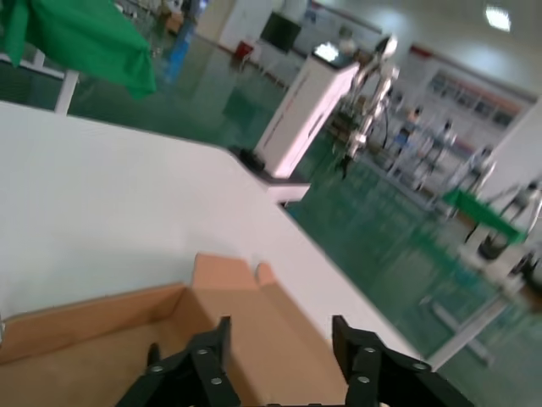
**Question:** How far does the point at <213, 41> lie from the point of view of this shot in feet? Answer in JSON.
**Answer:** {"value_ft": 17.7}

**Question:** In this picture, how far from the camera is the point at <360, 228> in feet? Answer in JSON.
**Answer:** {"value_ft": 10.5}

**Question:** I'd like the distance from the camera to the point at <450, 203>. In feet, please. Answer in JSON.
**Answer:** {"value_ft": 12.6}

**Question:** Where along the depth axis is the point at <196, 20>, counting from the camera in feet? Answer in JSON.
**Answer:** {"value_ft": 17.2}

